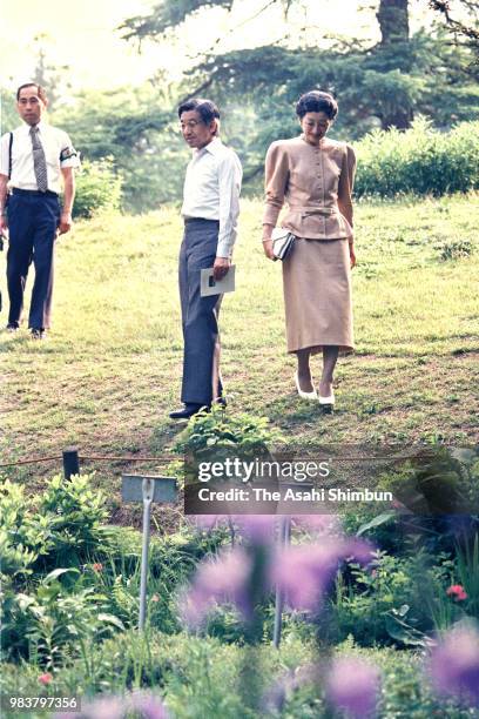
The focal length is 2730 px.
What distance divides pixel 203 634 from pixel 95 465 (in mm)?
2182

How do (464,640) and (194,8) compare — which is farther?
(194,8)

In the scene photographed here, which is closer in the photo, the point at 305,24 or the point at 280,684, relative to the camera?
the point at 280,684

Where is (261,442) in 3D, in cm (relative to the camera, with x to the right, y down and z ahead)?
(7, 27, 880)

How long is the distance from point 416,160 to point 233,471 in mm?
6469

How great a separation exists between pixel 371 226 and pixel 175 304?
1.13 meters

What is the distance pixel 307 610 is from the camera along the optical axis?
7974 mm

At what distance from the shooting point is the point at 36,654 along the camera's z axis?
24.6 ft

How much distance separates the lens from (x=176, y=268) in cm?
1416

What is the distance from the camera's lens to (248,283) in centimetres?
1284

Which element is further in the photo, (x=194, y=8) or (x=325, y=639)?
(x=194, y=8)

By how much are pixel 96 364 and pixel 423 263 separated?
1.61 metres

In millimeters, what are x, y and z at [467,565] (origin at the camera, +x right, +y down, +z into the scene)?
(659, 595, 7879)

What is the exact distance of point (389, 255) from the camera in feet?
40.6

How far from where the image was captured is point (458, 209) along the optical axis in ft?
42.7

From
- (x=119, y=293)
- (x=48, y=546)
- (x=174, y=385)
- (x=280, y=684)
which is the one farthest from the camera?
(x=119, y=293)

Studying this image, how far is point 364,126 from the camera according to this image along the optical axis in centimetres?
1521

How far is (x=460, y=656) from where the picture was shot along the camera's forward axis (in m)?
6.88

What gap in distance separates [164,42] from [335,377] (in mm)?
2359

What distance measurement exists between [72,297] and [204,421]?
4.29 meters

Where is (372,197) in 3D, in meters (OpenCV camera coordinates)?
(0.72, -0.87, 14.70)

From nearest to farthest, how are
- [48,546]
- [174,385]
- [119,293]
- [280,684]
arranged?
[280,684] < [48,546] < [174,385] < [119,293]

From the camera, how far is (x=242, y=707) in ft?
21.7
